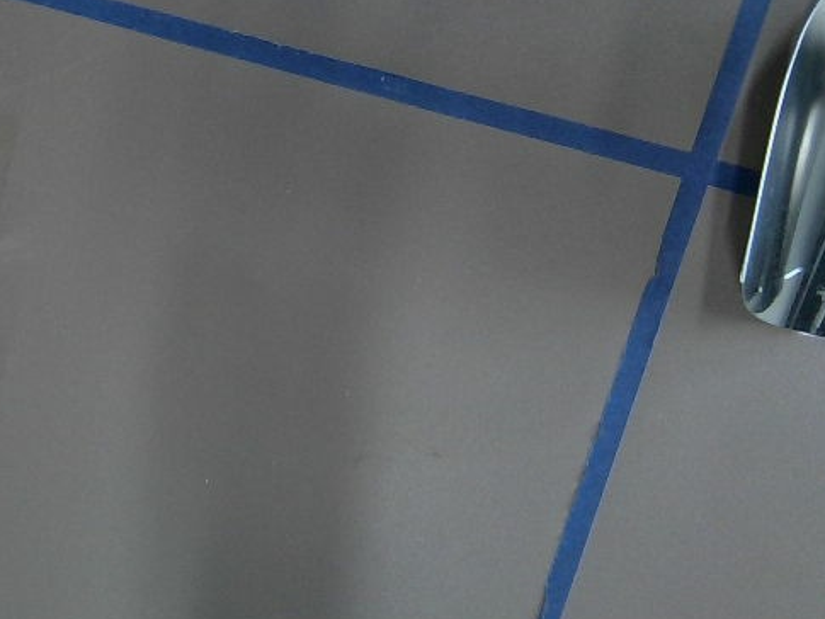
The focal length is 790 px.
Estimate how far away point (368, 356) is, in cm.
32.0
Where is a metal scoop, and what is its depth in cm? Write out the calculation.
Location: (805, 278)
Endpoints: (805, 22), (805, 332)
Size in pixels = 332 - 22 = 310 px
Real size ≈ 11.0 cm
Distance from the camera = focal length * real size / size in pixels = 790 * 11.0 / 310 = 28.0 cm
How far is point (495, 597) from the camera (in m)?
0.323
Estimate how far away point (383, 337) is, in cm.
31.8
